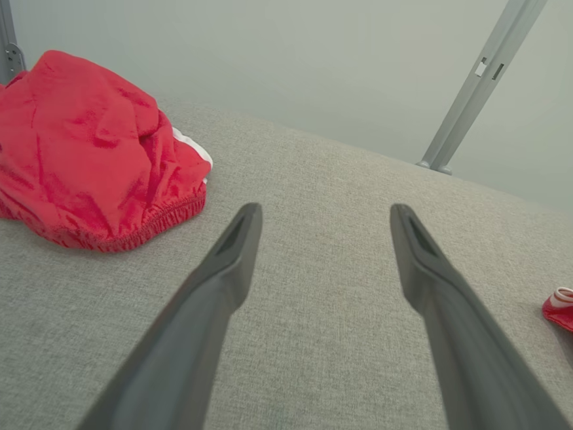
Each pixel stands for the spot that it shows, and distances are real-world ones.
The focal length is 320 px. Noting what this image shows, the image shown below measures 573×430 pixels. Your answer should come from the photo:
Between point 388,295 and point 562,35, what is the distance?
72.0cm

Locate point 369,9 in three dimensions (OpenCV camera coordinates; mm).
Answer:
(160, -402, 583)

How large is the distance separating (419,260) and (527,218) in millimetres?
430

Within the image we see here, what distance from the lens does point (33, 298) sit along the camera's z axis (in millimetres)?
193

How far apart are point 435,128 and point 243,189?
0.60 meters

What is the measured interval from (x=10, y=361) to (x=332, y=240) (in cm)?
21.2

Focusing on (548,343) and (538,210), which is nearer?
(548,343)

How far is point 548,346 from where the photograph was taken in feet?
0.77

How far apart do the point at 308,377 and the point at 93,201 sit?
167 mm

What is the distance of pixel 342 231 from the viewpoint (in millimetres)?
282

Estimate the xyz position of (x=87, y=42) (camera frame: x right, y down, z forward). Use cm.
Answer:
(-43.5, -37.8, 70.0)

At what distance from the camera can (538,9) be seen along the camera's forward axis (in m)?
0.54

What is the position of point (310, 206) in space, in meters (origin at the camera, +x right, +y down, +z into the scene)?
(0.023, -0.008, 0.298)

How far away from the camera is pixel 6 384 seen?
0.533 ft

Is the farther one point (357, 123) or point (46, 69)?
point (357, 123)

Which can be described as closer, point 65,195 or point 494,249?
point 65,195

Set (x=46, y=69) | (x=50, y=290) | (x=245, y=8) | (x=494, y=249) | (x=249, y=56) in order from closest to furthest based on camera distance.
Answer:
(x=50, y=290) < (x=46, y=69) < (x=494, y=249) < (x=245, y=8) < (x=249, y=56)

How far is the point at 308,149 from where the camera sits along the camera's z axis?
0.39 m

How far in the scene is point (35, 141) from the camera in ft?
0.71

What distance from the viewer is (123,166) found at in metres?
0.23

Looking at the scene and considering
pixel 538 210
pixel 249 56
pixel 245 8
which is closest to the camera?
pixel 538 210

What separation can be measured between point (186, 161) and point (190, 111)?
16.0 centimetres

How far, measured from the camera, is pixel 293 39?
637mm
